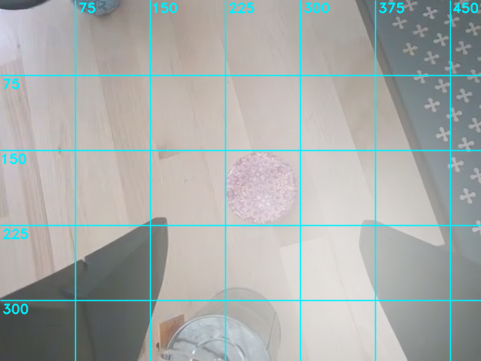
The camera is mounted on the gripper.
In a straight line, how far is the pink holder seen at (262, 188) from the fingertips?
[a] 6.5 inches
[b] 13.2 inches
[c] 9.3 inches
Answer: a
